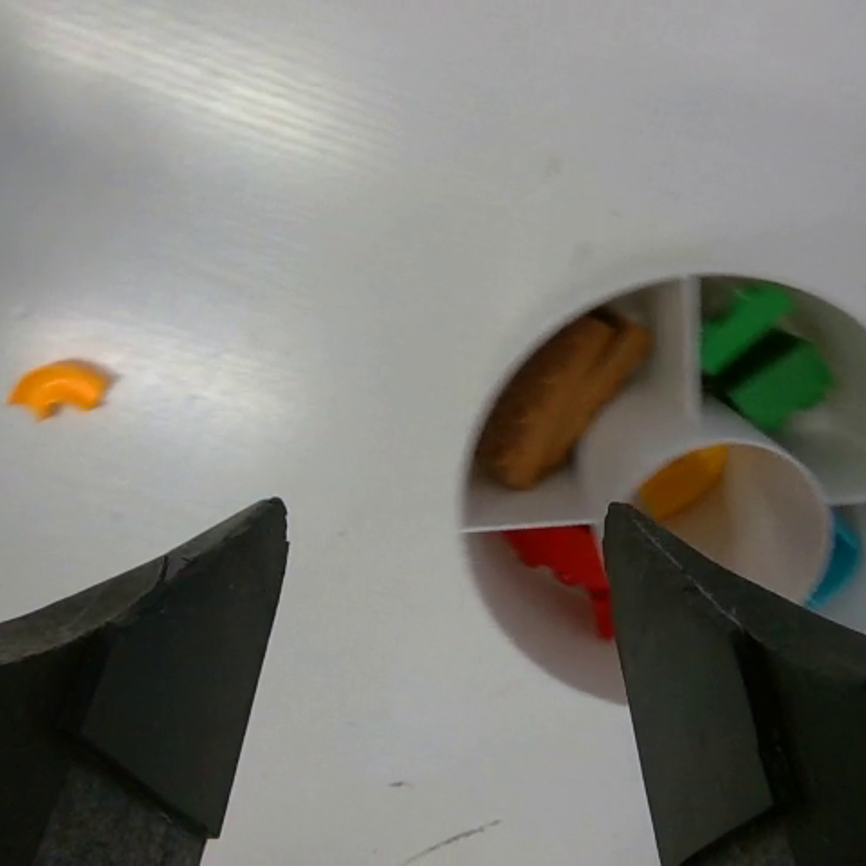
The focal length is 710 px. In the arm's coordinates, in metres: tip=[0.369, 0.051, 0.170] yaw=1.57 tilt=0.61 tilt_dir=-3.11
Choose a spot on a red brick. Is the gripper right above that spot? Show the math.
Red brick: at (561, 551)
Spot straight below the gripper: (469, 375)
Offset right in the image ~ 0.036 m
Offset up in the image ~ -0.054 m
Image right, in the arm's axes = (cos(yaw), sin(yaw)) = (cos(1.57), sin(1.57)) = (0.001, 1.000)
Image up, in the arm's axes = (-sin(yaw), cos(yaw)) = (-1.000, 0.001)
Move = offset right * image right + offset up * image up = 0.036 * (0.001, 1.000) + (-0.054) * (-1.000, 0.001) = (0.054, 0.036) m
Target = tip + move = (0.369, 0.051) + (0.054, 0.036) = (0.423, 0.087) m
Length of the move = sqrt(0.054**2 + 0.036**2) = 0.065 m
Lined up (within 0.02 m)? 0.065 >= 0.02, so no
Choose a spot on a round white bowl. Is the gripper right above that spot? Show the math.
Round white bowl: at (760, 524)
Spot straight below the gripper: (469, 375)
Offset right in the image ~ 0.095 m
Offset up in the image ~ -0.031 m
Image right, in the arm's axes = (cos(yaw), sin(yaw)) = (cos(1.57), sin(1.57)) = (0.001, 1.000)
Image up, in the arm's axes = (-sin(yaw), cos(yaw)) = (-1.000, 0.001)
Move = offset right * image right + offset up * image up = 0.095 * (0.001, 1.000) + (-0.031) * (-1.000, 0.001) = (0.031, 0.095) m
Target = tip + move = (0.369, 0.051) + (0.031, 0.095) = (0.400, 0.146) m
Length of the move = sqrt(0.031**2 + 0.095**2) = 0.100 m
Lined up (within 0.02 m)? 0.100 >= 0.02, so no
